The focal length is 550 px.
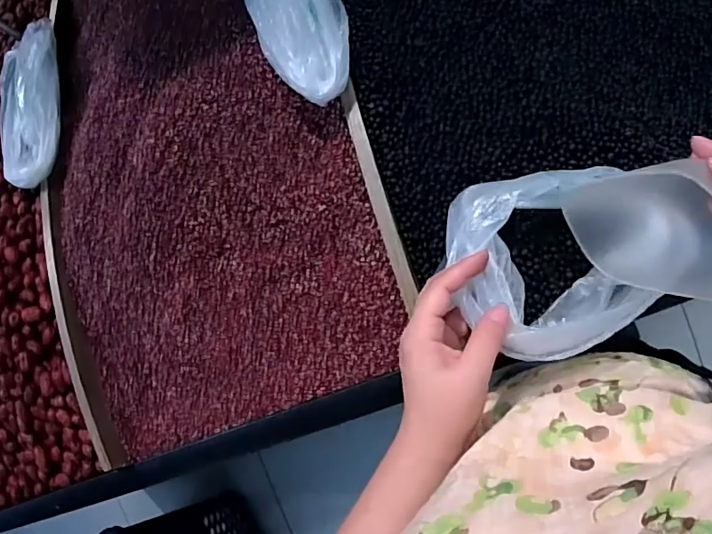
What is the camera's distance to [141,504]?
148.1 cm

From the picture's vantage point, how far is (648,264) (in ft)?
1.35

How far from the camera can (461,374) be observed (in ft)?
1.10

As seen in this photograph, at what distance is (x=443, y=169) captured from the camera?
490 mm

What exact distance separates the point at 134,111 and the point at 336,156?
25.0cm

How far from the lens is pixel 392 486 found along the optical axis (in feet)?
1.14

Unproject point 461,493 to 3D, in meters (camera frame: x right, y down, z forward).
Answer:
(0.054, 0.126, 0.282)

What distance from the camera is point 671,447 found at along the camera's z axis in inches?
11.45

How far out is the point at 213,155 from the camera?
0.53 metres

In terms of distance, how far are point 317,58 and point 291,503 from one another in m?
1.27

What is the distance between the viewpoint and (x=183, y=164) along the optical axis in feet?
1.71

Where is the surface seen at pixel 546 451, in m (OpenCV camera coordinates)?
(0.116, 0.117, 0.314)

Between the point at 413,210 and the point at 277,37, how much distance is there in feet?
0.70

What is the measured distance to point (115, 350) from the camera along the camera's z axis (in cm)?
58.0

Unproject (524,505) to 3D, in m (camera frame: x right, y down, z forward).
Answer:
(0.084, 0.127, 0.260)
